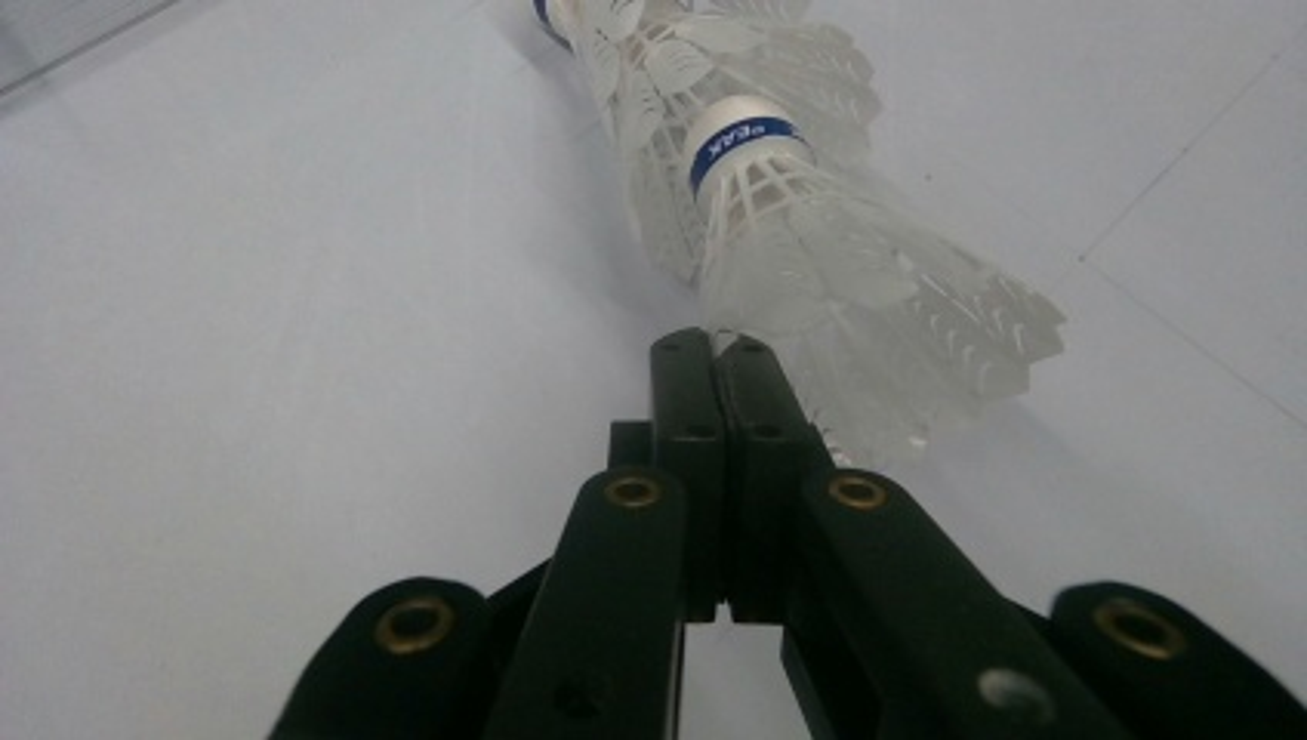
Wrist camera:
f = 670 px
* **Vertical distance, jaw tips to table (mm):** 47
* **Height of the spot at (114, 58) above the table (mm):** 0
